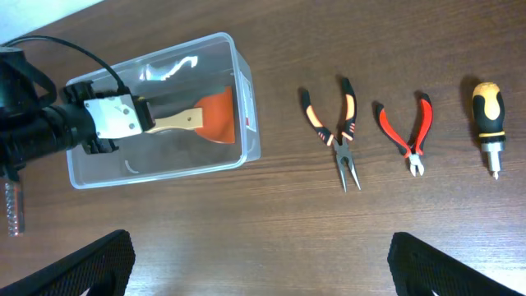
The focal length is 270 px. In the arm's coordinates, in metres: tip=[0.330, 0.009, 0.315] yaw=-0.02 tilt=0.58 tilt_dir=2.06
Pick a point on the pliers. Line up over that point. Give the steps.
Pliers: pixel (343, 155)
Where the gripper would land: (326, 185)
Gap right in the picture ≈ 0.026 m
Gap up in the picture ≈ 0.045 m
Picture right, in the arm's axes = (cos(yaw), sin(yaw)) = (cos(-0.02), sin(-0.02)) = (1.000, -0.020)
Picture up, in the arm's axes = (-sin(yaw), cos(yaw)) = (0.020, 1.000)
Move = gap right * picture right + gap up * picture up = 0.026 * (1.000, -0.020) + 0.045 * (0.020, 1.000) = (0.027, 0.044) m
Goal = tip + move = (0.330, 0.009) + (0.027, 0.044) = (0.357, 0.053) m
Distance to move = sqrt(0.027^2 + 0.044^2) = 0.052 m
Lined up before the move (within 0.02 m)? 0.052 >= 0.02, so no
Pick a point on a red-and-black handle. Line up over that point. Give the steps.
Red-and-black handle: pixel (325, 135)
Where the gripper would land: (326, 185)
Gap right in the picture ≈ 0.000 m
Gap up in the picture ≈ 0.075 m
Picture right, in the arm's axes = (cos(yaw), sin(yaw)) = (cos(-0.02), sin(-0.02)) = (1.000, -0.020)
Picture up, in the arm's axes = (-sin(yaw), cos(yaw)) = (0.020, 1.000)
Move = gap right * picture right + gap up * picture up = 0.000 * (1.000, -0.020) + 0.075 * (0.020, 1.000) = (0.002, 0.075) m
Goal = tip + move = (0.330, 0.009) + (0.002, 0.075) = (0.332, 0.084) m
Distance to move = sqrt(0.002^2 + 0.075^2) = 0.075 m
Lined up before the move (within 0.02 m)? 0.075 >= 0.02, so no
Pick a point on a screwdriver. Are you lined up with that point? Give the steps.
Screwdriver: pixel (488, 104)
Where the gripper would land: (326, 185)
Gap right in the picture ≈ 0.196 m
Gap up in the picture ≈ 0.106 m
Picture right, in the arm's axes = (cos(yaw), sin(yaw)) = (cos(-0.02), sin(-0.02)) = (1.000, -0.020)
Picture up, in the arm's axes = (-sin(yaw), cos(yaw)) = (0.020, 1.000)
Move = gap right * picture right + gap up * picture up = 0.196 * (1.000, -0.020) + 0.106 * (0.020, 1.000) = (0.198, 0.102) m
Goal = tip + move = (0.330, 0.009) + (0.198, 0.102) = (0.528, 0.111) m
Distance to move = sqrt(0.198^2 + 0.102^2) = 0.223 m
Lined up (within 0.02 m)? 0.223 >= 0.02, so no
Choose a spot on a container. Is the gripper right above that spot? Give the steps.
Container: pixel (179, 74)
Where the gripper would land: (326, 185)
Gap right in the picture ≈ -0.245 m
Gap up in the picture ≈ 0.186 m
Picture right, in the arm's axes = (cos(yaw), sin(yaw)) = (cos(-0.02), sin(-0.02)) = (1.000, -0.020)
Picture up, in the arm's axes = (-sin(yaw), cos(yaw)) = (0.020, 1.000)
Move = gap right * picture right + gap up * picture up = -0.245 * (1.000, -0.020) + 0.186 * (0.020, 1.000) = (-0.241, 0.191) m
Goal = tip + move = (0.330, 0.009) + (-0.241, 0.191) = (0.089, 0.200) m
Distance to move = sqrt((-0.241)^2 + 0.191^2) = 0.308 m
Lined up (within 0.02 m)? 0.308 >= 0.02, so no
